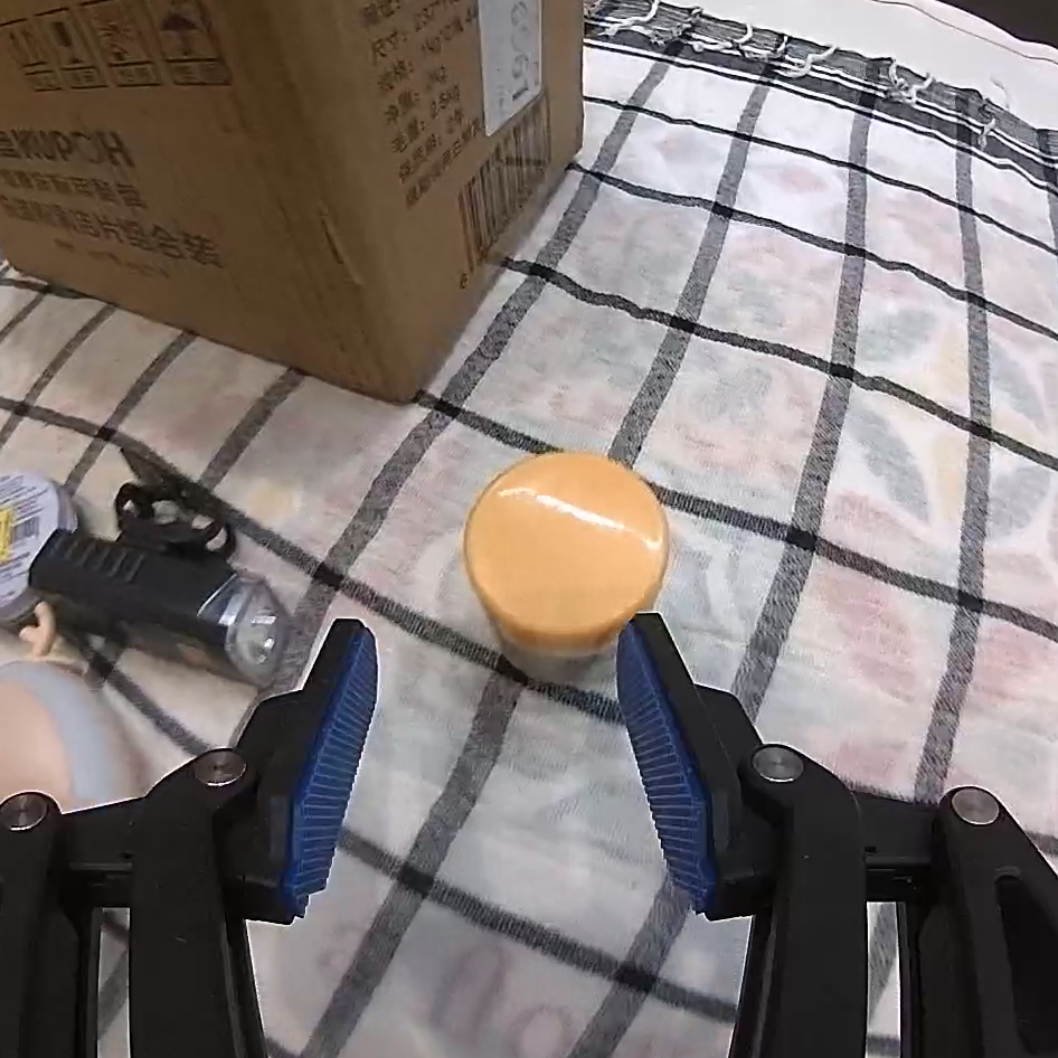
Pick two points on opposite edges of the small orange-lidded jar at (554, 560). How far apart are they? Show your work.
Actual size ≈ 4.0 cm
Edges: (476, 600), (663, 506)
Size in the image = √((663 - 476)² + (600 - 506)²) = 209 px
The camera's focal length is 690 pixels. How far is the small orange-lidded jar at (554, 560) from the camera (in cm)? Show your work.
Distance from the camera = focal length · actual size / size in the image = 690 · 4.0 / 209 = 13.2 cm
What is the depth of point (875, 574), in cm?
15.7
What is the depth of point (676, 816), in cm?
7.6
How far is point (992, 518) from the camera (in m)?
0.16
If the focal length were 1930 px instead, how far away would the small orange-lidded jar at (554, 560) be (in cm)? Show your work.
Distance from the camera = focal length · actual size / size in the image = 1930 · 4.0 / 209 = 36.9 cm
